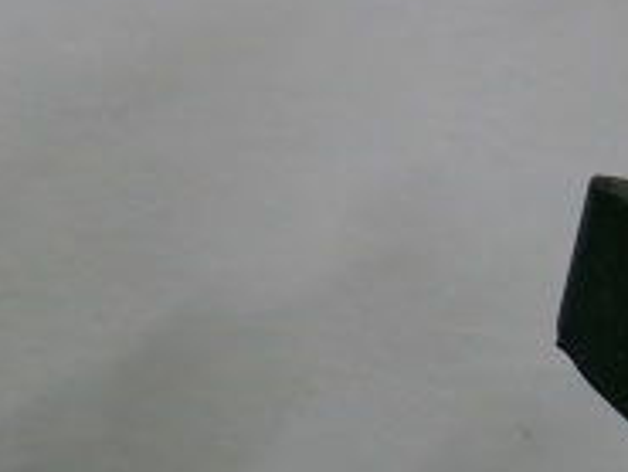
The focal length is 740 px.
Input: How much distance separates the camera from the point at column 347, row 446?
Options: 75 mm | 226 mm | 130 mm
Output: 130 mm
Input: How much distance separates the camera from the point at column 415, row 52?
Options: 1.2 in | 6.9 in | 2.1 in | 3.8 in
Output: 6.9 in
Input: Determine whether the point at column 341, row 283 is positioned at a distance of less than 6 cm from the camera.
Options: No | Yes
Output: No
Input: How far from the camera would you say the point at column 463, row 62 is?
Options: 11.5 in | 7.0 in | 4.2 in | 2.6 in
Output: 7.0 in
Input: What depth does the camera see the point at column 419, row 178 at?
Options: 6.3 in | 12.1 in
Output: 6.3 in
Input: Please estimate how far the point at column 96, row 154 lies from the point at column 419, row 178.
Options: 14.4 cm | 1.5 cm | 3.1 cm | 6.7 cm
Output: 6.7 cm
